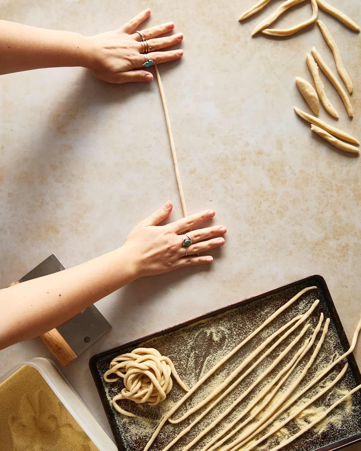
The short dough piece at <335, 55> measures 0.011 meters across.
The distance from the camera to the tapered dough piece at <247, 362> comes out to 0.800 meters.
The rolled dough rope at <172, 143> lies at roughly 0.830 meters from the camera.
